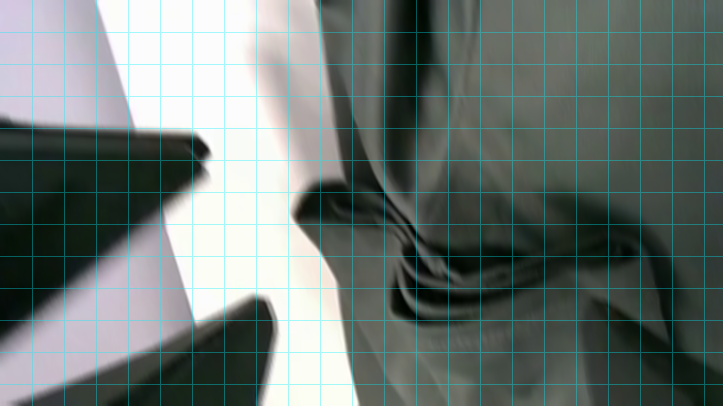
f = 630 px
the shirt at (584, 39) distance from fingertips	4 inches
